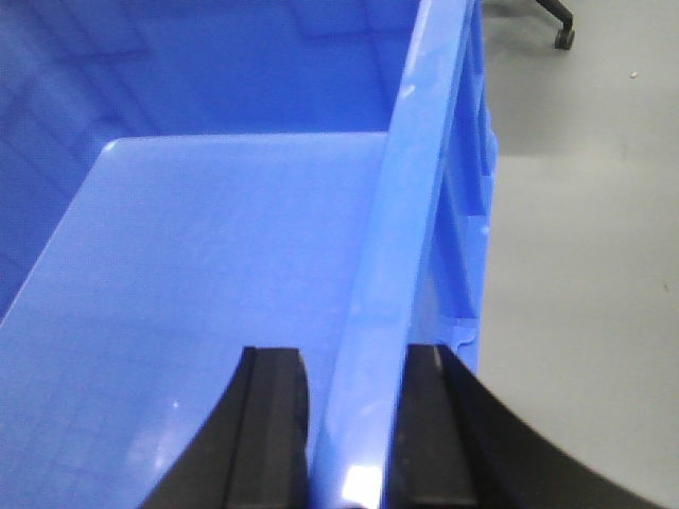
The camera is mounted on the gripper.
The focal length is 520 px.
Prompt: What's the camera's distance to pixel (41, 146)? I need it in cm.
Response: 37.7 cm

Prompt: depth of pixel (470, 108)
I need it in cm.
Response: 27.7 cm

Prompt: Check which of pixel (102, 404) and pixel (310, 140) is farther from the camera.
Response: pixel (310, 140)

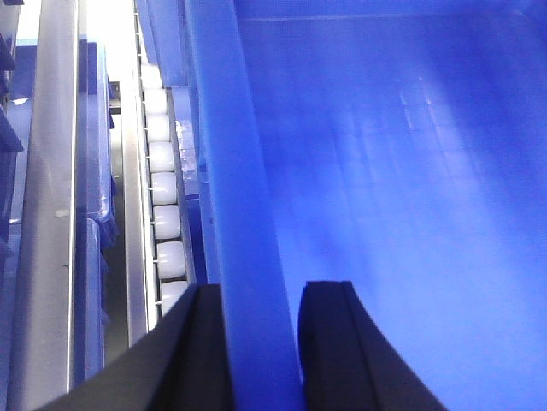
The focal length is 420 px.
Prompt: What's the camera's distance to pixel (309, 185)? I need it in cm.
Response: 28.2 cm

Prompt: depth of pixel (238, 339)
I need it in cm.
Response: 8.6 cm

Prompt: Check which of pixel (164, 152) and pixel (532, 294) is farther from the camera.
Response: pixel (164, 152)

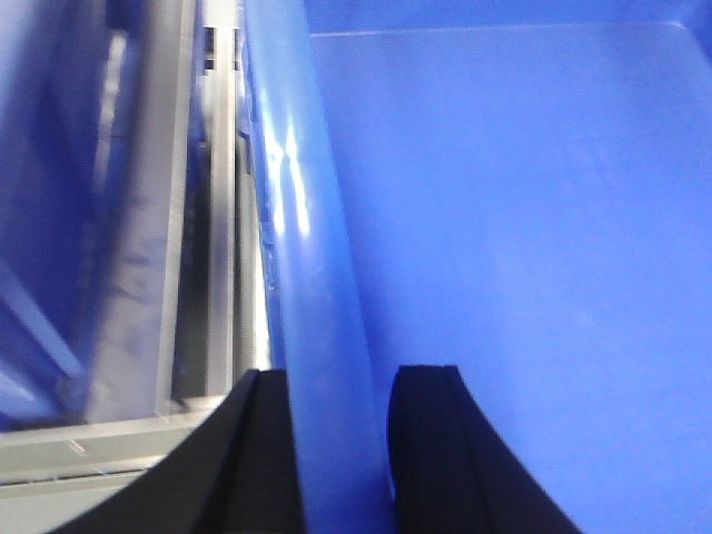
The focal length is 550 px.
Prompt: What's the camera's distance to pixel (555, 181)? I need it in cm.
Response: 29.3 cm

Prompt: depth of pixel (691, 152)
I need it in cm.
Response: 33.7 cm

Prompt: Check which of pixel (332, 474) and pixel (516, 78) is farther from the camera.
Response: pixel (516, 78)

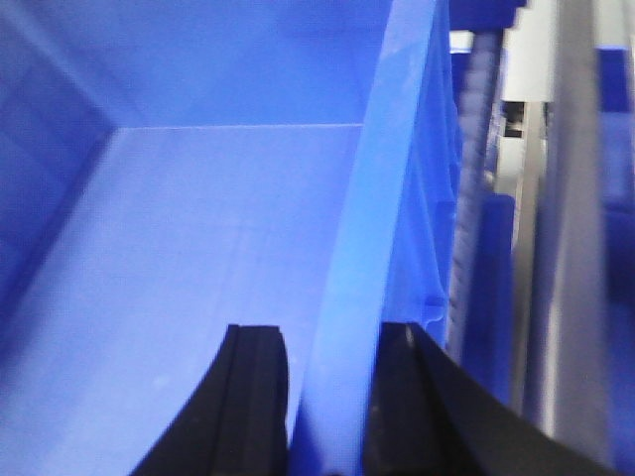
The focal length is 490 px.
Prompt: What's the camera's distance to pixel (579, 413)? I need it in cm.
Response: 27.7 cm

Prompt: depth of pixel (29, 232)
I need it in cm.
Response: 33.1 cm

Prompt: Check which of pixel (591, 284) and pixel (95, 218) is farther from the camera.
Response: pixel (95, 218)

